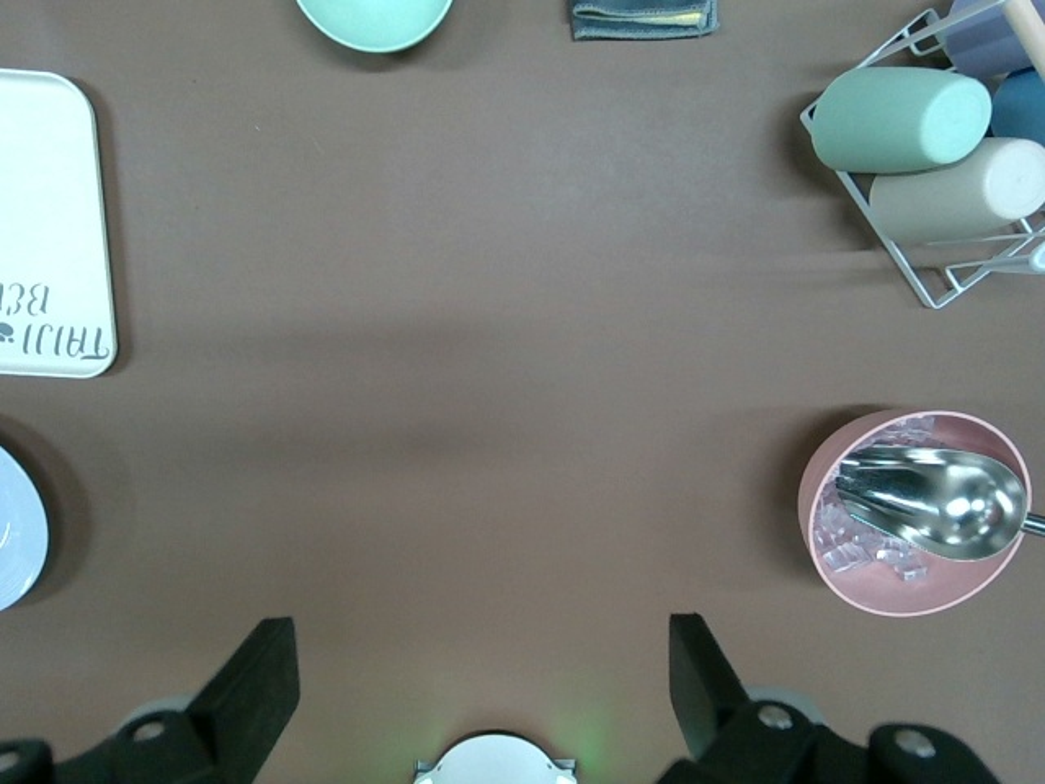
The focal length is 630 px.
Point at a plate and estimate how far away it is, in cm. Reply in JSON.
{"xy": [56, 289], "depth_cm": 57.9}
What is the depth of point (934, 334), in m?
0.602
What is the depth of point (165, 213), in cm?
56.8
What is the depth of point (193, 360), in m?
0.600
